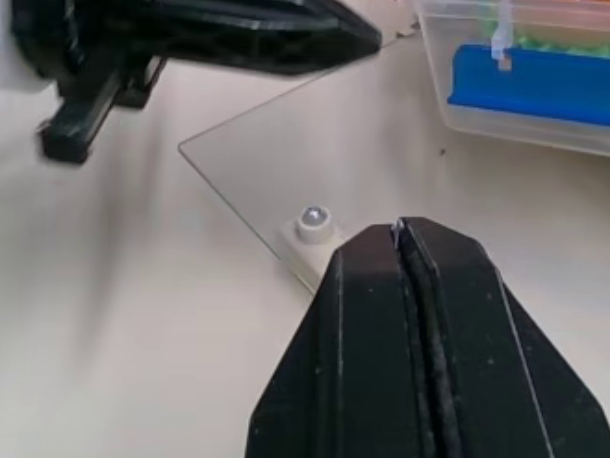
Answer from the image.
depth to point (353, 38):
9 in
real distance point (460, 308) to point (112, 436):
8 in
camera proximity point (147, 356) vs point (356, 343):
Point (356, 343)
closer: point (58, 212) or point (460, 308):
Point (460, 308)
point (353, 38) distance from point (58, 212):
7 in
